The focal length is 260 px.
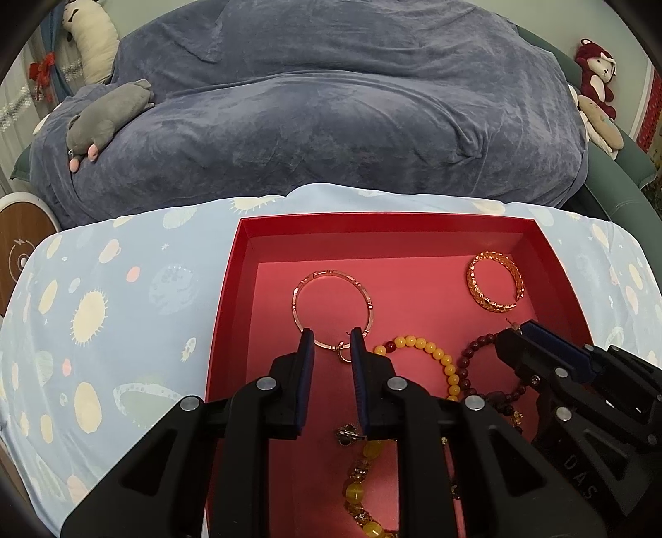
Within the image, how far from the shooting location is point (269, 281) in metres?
0.188

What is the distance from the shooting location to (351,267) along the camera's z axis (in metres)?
0.195

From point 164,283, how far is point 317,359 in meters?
0.149

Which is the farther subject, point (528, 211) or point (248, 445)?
point (528, 211)

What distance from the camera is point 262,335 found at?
0.164 metres

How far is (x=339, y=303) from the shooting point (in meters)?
0.178

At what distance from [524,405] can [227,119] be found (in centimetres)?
75.1

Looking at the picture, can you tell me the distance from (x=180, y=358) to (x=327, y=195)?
197mm

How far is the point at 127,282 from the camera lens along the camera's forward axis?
0.190m

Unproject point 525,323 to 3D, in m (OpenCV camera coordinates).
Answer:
(0.114, 0.032, 0.116)

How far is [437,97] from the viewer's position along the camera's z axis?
0.605m

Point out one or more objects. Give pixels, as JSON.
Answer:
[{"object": "thin rose-gold bangle", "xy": [333, 308]}]

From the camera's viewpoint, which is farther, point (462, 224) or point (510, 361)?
point (462, 224)

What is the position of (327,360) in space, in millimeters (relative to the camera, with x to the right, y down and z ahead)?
(-2, 58, 155)

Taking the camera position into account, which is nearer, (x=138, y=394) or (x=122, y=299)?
(x=138, y=394)

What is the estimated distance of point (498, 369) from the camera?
0.472 ft

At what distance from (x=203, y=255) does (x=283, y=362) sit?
15.6 cm

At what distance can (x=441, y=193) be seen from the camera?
0.711 metres
